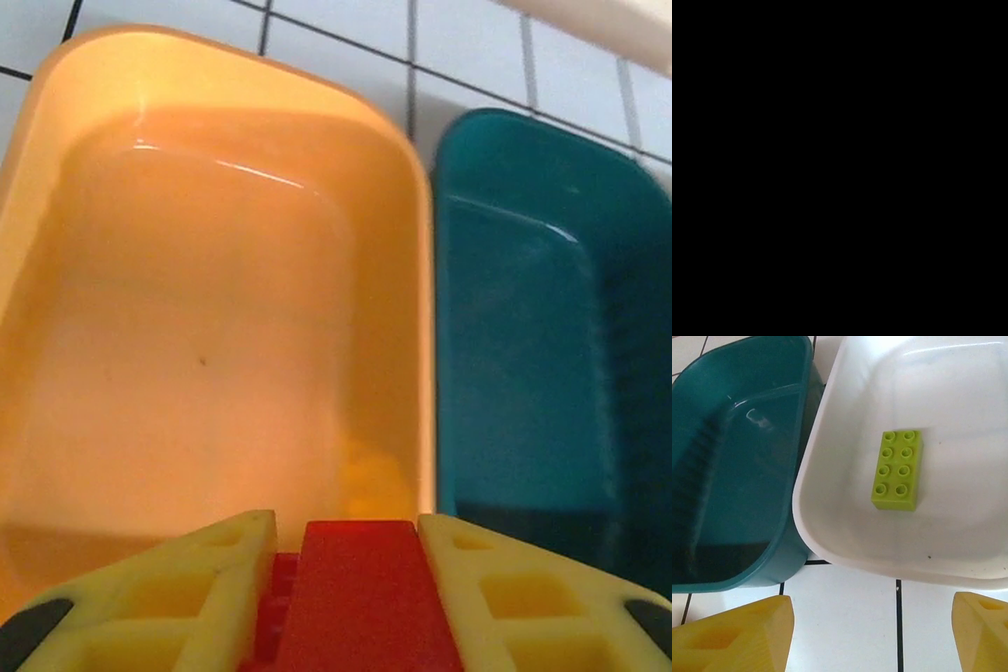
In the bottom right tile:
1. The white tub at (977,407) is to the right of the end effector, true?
Yes
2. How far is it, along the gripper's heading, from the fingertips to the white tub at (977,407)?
Close to 183 millimeters.
